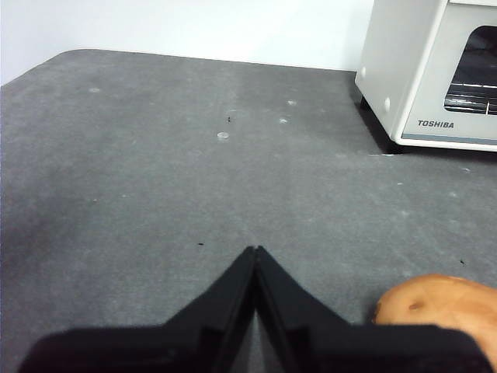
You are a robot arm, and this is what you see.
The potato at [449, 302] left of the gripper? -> no
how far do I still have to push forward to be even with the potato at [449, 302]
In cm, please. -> 5.6
